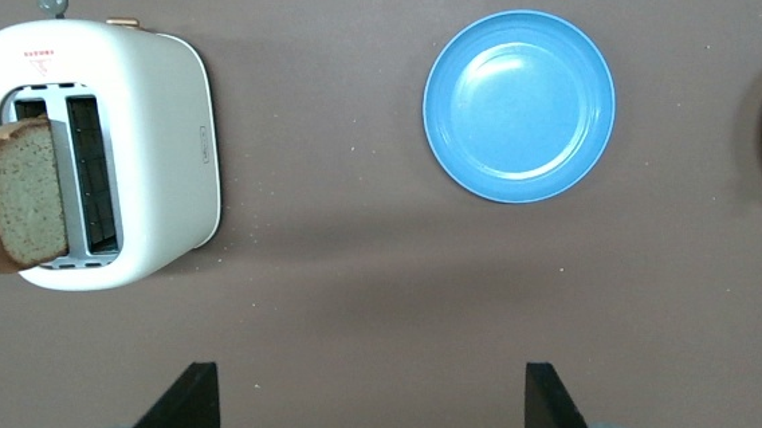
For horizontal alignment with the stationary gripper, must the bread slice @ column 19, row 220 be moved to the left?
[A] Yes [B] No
[B]
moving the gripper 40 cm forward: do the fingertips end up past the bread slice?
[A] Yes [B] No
[A]
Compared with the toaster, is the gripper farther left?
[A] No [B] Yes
[A]
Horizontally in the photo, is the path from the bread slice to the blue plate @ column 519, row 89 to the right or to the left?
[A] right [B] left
[A]
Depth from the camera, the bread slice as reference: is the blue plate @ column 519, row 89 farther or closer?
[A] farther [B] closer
[A]
